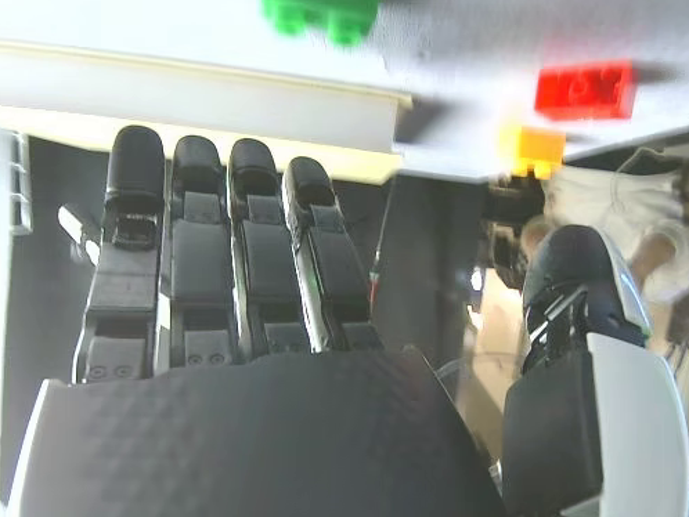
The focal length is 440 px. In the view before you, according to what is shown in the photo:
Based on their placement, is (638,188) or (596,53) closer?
(596,53)

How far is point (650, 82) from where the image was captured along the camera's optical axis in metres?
0.16

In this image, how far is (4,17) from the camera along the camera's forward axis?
182mm

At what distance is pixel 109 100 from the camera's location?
228 millimetres

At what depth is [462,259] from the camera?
3.304 feet

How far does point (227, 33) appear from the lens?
0.18 metres

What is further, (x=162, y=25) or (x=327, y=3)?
(x=162, y=25)

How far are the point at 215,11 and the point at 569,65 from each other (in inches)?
4.92

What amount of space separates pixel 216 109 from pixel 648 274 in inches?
49.33

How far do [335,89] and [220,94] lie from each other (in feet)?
0.19

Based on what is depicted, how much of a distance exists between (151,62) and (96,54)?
0.084 ft

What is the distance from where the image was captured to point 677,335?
70.26 inches

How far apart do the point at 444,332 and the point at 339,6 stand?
0.96m

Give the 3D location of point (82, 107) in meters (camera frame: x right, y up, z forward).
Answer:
(-0.129, 0.074, 0.227)

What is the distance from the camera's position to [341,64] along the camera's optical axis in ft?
0.64

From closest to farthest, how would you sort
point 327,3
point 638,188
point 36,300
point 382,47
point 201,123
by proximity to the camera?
point 327,3, point 382,47, point 201,123, point 36,300, point 638,188

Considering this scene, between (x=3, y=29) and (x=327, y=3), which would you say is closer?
(x=327, y=3)

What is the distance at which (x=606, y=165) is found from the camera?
116.4 cm

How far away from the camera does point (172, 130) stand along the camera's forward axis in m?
0.24

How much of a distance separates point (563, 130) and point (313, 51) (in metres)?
0.16

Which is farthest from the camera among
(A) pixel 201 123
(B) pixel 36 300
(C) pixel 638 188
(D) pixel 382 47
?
(C) pixel 638 188

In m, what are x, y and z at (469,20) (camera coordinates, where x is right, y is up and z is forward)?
(0.038, 0.072, 0.136)

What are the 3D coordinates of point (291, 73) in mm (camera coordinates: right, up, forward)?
(-25, 87, 219)
